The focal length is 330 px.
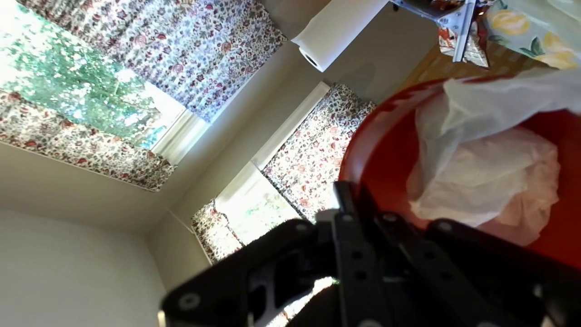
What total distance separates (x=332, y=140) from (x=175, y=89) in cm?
95.2

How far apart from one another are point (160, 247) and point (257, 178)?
982 millimetres

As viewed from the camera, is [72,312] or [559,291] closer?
[559,291]

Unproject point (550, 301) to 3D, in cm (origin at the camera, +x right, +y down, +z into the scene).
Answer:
(7.1, 3.8, 9.1)

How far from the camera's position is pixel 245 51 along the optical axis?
1.994m

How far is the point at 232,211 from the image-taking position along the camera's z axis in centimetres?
222.3

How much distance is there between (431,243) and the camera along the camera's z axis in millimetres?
102

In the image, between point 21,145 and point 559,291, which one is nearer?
point 559,291

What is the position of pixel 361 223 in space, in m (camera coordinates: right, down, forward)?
(0.025, 0.022, 0.122)

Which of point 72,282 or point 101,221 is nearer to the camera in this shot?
point 72,282

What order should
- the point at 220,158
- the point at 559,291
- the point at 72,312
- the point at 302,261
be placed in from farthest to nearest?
the point at 220,158, the point at 72,312, the point at 302,261, the point at 559,291

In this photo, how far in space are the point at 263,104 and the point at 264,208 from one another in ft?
2.543

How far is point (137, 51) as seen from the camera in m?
1.689

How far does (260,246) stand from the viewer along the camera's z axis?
0.107m

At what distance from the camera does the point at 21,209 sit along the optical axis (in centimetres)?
192.0

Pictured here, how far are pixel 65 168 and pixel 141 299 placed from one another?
917 millimetres

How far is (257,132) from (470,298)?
7.452ft

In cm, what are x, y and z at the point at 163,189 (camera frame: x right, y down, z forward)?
(-93.1, 18.5, 241.7)

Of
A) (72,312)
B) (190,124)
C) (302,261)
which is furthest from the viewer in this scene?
(190,124)

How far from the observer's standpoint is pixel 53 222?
204.7 cm

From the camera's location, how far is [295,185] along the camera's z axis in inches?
77.28

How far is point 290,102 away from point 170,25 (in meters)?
0.871

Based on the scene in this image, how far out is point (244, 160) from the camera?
7.553 ft
